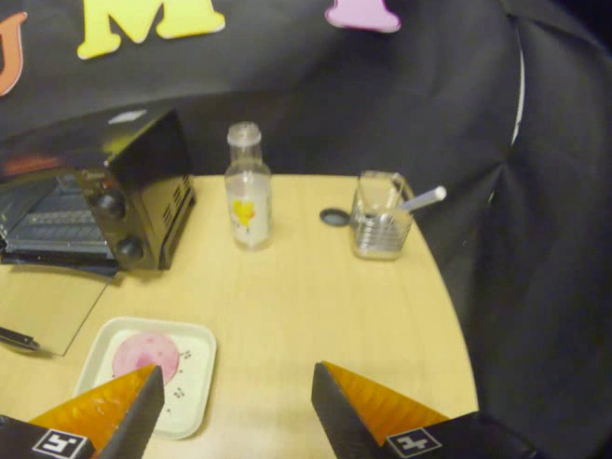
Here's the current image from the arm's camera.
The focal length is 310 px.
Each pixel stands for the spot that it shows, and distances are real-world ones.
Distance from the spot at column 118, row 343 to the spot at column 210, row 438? Approximately 176 mm.
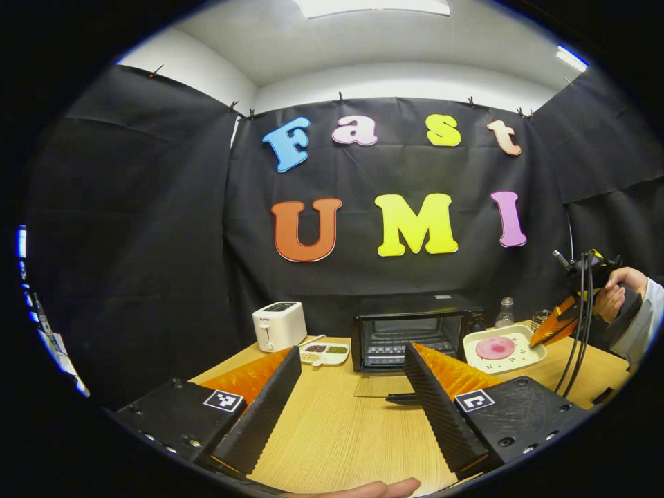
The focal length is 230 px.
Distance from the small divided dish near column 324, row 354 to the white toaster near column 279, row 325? Approximately 165 mm.
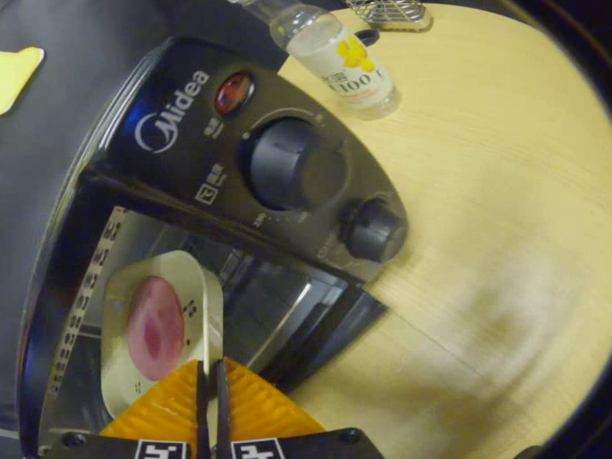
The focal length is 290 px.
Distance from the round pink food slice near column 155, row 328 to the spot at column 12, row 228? Approximately 380 mm.
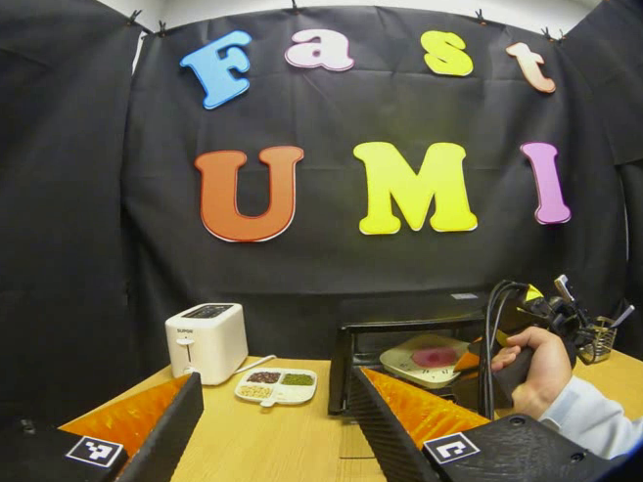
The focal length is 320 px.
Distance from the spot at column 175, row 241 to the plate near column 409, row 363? Approximately 682 mm.
